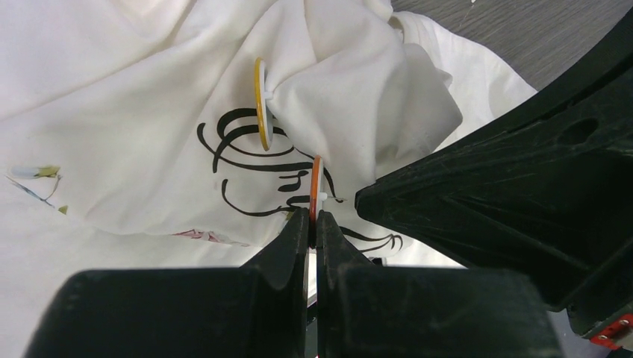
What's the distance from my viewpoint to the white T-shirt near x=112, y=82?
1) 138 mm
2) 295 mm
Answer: 1) 138 mm
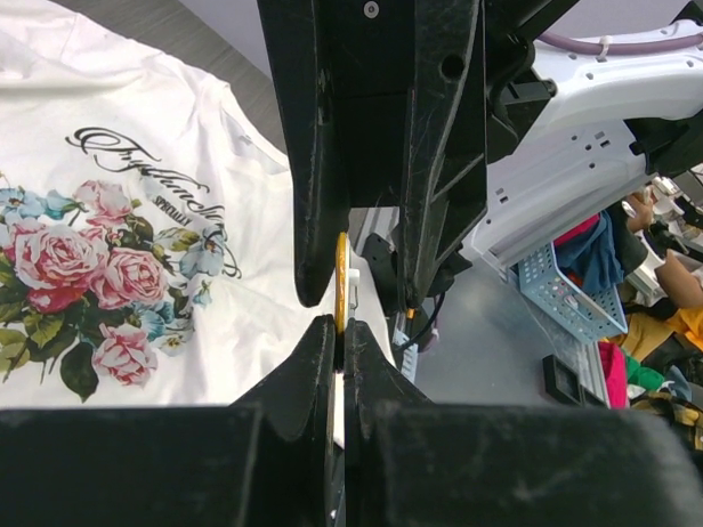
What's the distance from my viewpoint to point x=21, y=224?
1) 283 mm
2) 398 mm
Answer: 2) 398 mm
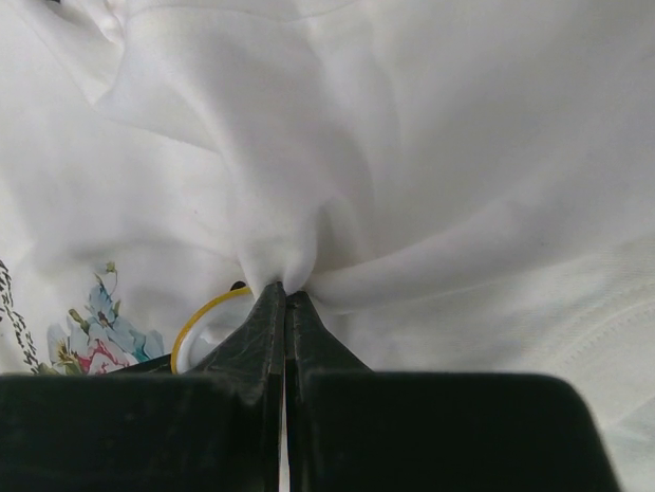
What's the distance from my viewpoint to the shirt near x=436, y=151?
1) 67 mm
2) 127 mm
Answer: 2) 127 mm
